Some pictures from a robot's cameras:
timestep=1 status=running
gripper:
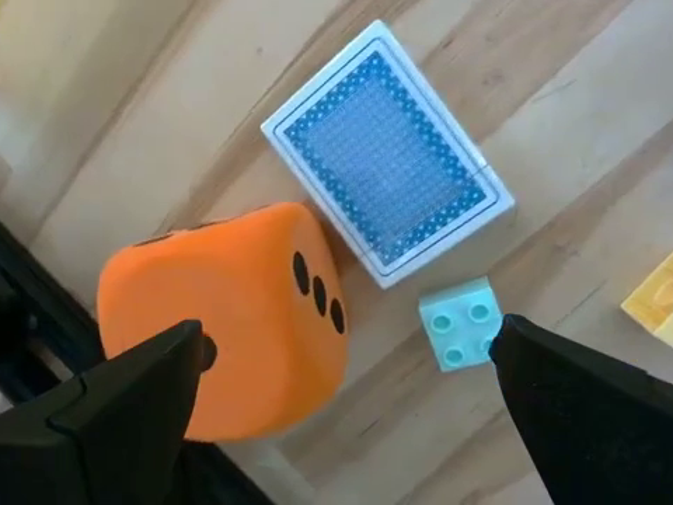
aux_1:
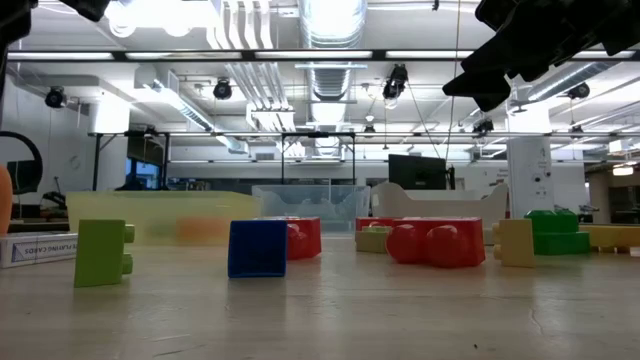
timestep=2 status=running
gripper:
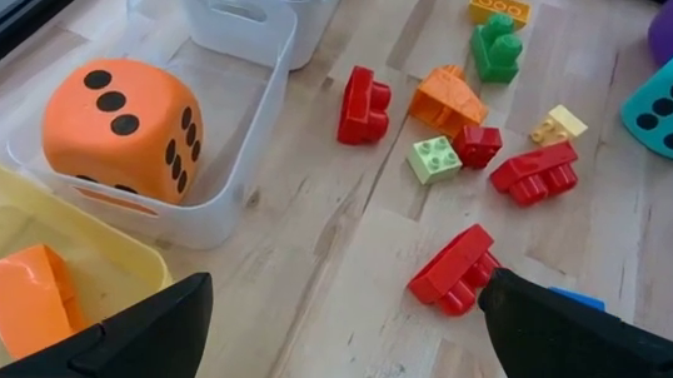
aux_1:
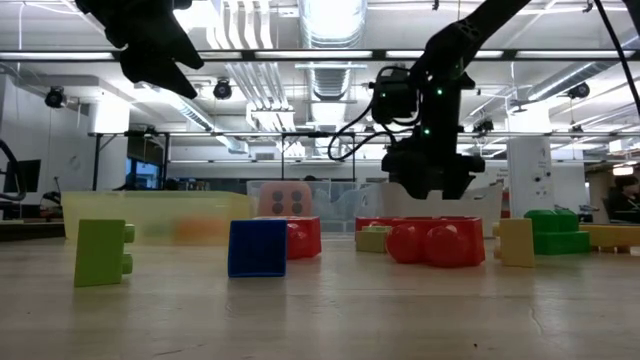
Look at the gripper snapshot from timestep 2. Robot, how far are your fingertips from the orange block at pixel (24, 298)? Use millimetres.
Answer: 232 millimeters
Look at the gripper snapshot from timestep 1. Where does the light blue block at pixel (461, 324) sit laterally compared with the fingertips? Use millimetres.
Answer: 57 millimeters right
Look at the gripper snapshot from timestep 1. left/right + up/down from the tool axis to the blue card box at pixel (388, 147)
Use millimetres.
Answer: 24 millimeters right; 34 millimeters up
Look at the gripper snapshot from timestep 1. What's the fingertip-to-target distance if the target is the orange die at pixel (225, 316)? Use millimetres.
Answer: 60 millimeters
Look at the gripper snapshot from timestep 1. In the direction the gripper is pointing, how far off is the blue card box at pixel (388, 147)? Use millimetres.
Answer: 96 millimeters
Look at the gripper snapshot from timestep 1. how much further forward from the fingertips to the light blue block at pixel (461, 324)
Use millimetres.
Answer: 77 millimeters
